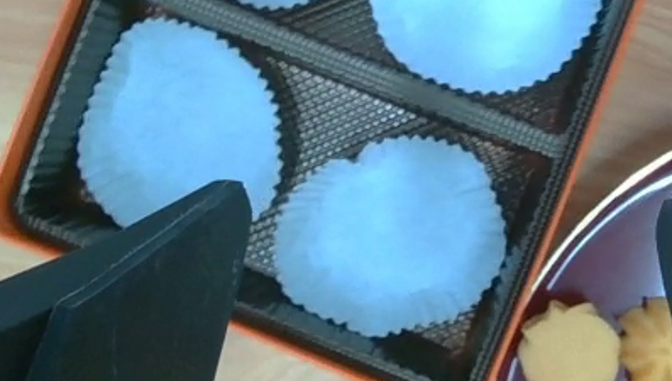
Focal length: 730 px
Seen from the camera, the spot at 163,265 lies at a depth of 0.116 meters.
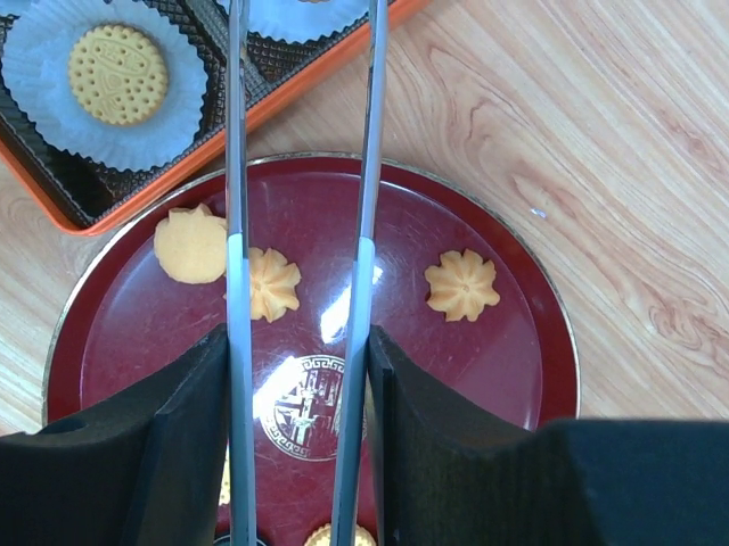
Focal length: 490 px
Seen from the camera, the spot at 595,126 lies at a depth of 0.289 meters.
